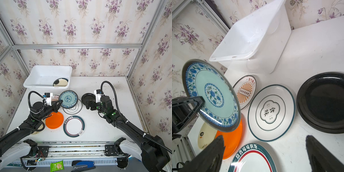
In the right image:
Distance, please: fingertips to the orange sunburst plate near 245,90.

14.7 inches

Robot, is the teal-rimmed white plate near 271,113 under 20 inches from your finger tips? (Y/N)

Y

